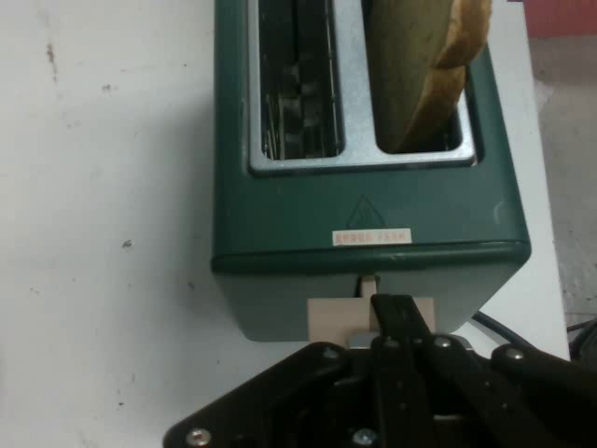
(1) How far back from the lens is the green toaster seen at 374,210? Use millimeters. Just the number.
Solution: 226
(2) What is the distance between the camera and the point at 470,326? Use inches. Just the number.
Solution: 14.6
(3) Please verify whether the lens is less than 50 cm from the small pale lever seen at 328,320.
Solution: Yes.
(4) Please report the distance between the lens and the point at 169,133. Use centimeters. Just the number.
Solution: 43.3
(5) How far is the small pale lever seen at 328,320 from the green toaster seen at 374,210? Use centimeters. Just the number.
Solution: 4.7
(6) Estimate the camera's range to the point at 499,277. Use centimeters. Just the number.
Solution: 24.2
